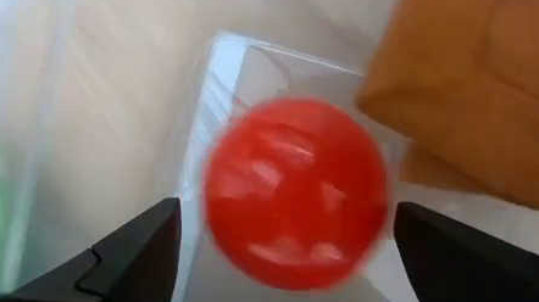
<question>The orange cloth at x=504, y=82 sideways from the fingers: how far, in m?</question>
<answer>Right by 0.027m.</answer>
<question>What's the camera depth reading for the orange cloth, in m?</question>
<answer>Approximately 0.058m.</answer>
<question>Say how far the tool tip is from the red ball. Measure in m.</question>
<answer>Approximately 0.023m.</answer>
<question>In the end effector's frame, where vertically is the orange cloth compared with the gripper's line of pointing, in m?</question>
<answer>Up by 0.045m.</answer>
